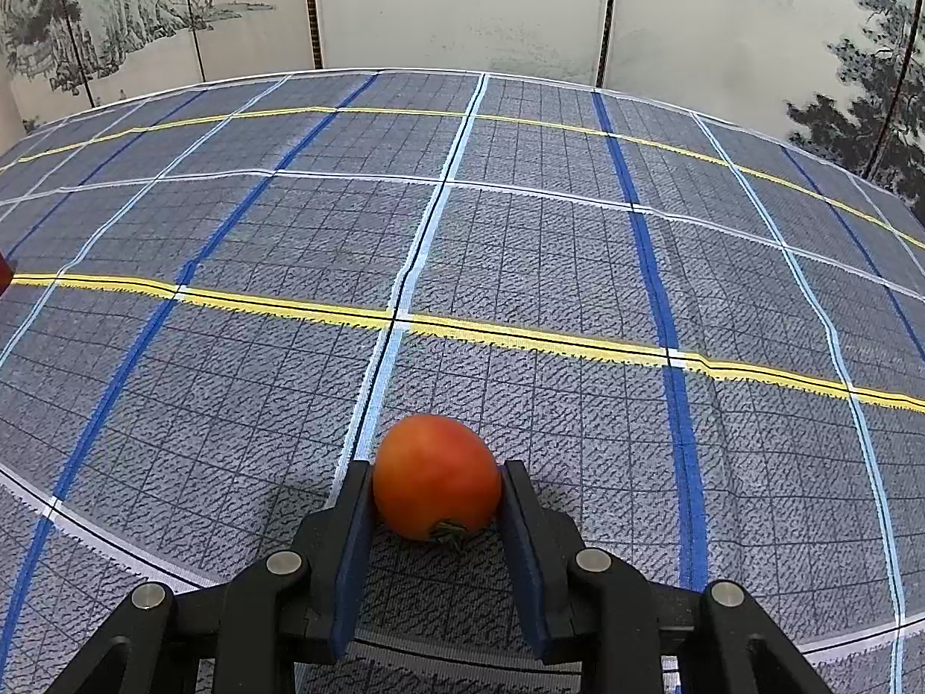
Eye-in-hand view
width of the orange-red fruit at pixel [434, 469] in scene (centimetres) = 2.9
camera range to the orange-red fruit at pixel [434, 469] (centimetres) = 10.0
